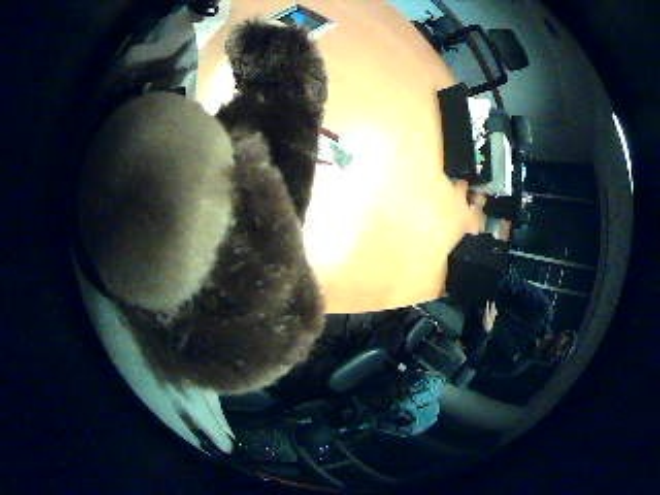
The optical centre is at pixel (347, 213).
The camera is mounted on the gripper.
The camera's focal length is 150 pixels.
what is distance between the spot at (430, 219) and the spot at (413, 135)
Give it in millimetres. ~305 millimetres
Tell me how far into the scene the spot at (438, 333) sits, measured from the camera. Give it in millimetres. Estimated at 1480 millimetres.
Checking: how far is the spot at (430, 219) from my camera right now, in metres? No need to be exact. 0.53 metres or so.
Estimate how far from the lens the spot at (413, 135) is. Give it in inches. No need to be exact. Close to 17 inches.
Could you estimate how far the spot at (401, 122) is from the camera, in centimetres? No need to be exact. About 41 centimetres.
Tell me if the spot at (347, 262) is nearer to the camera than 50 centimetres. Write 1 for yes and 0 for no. 1
